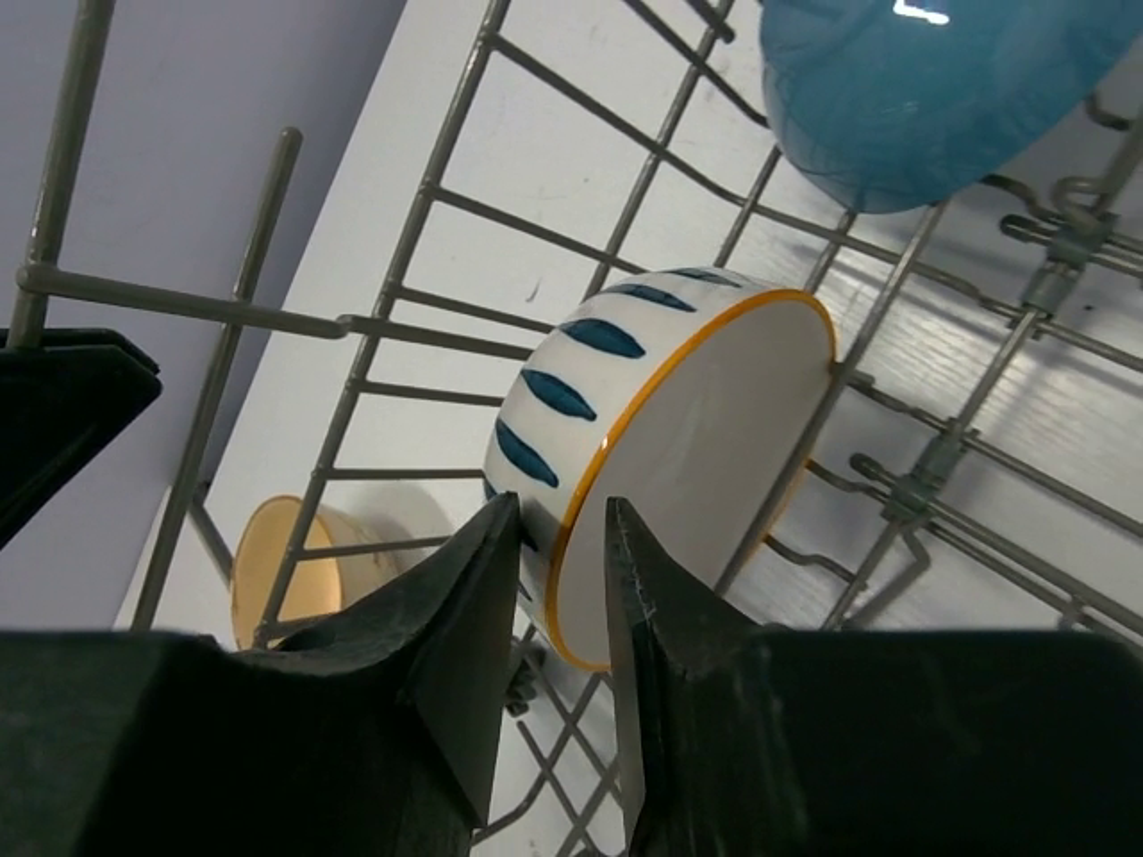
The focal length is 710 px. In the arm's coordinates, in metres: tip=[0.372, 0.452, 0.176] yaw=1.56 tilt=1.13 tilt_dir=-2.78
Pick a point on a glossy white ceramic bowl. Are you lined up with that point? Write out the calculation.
Glossy white ceramic bowl: pixel (697, 420)
Where the gripper would land if it went straight down: (559, 512)
Offset right in the picture ≈ 0.018 m
Offset up in the picture ≈ 0.020 m
Picture right, in the arm's axes = (cos(yaw), sin(yaw)) = (cos(1.56), sin(1.56)) = (0.011, 1.000)
Picture up, in the arm's axes = (-sin(yaw), cos(yaw)) = (-1.000, 0.011)
Move = offset right * picture right + offset up * picture up = 0.018 * (0.011, 1.000) + 0.020 * (-1.000, 0.011) = (-0.020, 0.018) m
New position = tip + move = (0.372, 0.452) + (-0.020, 0.018) = (0.352, 0.470) m
Length of the move = sqrt((-0.020)^2 + 0.018^2) = 0.027 m
Lined up (within 0.02 m)? 0.027 >= 0.02, so no
